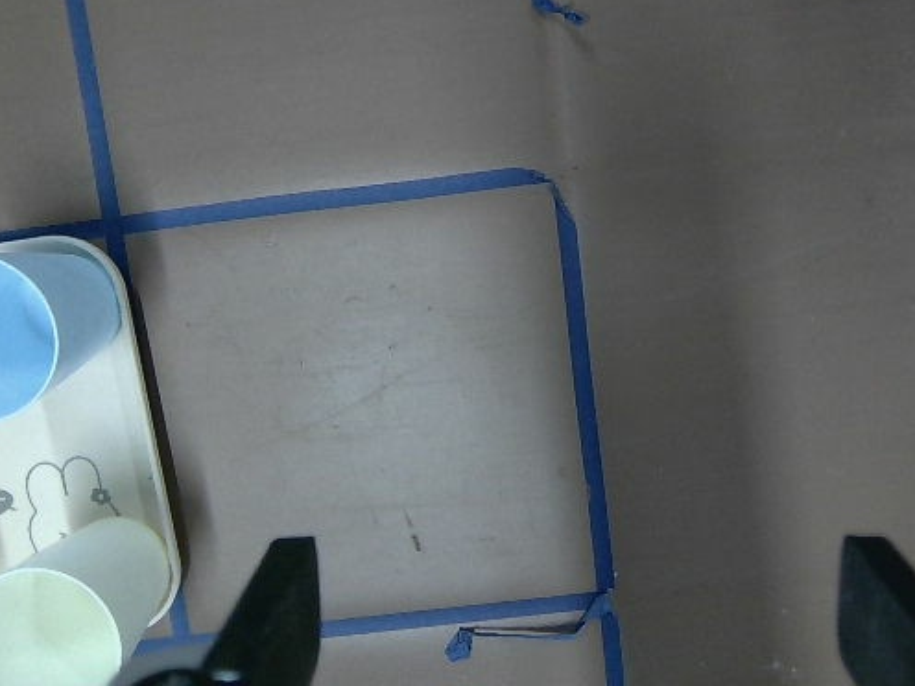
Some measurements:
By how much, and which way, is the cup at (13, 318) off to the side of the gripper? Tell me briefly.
For the cup at (13, 318): 281 mm to the left.
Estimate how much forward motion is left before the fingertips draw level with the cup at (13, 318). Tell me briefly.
Estimated 286 mm.
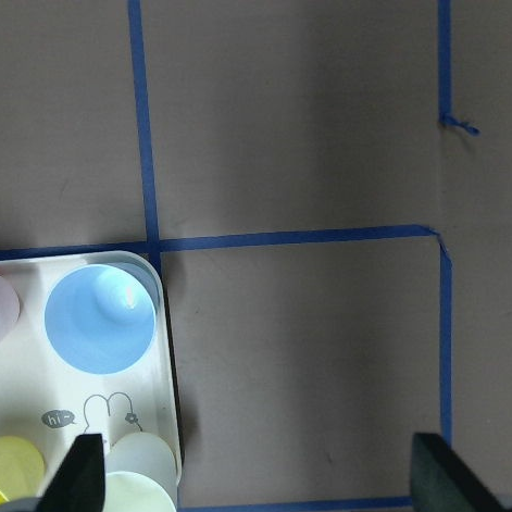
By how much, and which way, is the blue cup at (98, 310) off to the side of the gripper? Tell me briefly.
For the blue cup at (98, 310): 118 mm to the left.
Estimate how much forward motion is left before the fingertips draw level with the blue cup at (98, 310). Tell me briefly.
Estimated 256 mm.
